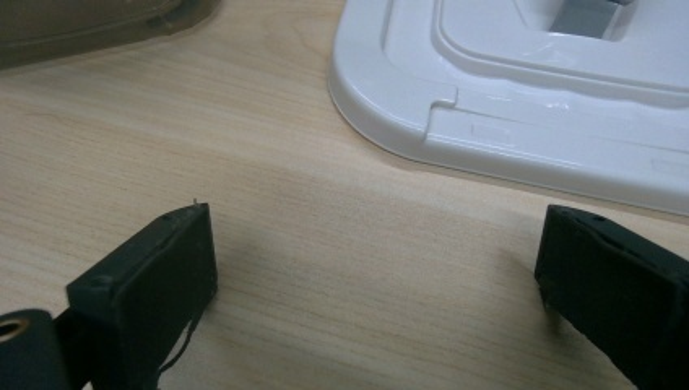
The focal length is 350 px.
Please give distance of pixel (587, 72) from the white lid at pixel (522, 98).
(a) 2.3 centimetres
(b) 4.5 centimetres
(a) 2.3 centimetres
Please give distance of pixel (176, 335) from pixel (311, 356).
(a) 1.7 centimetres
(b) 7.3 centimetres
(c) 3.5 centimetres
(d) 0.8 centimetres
(c) 3.5 centimetres
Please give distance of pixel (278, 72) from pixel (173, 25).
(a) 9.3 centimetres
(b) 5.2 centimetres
(b) 5.2 centimetres
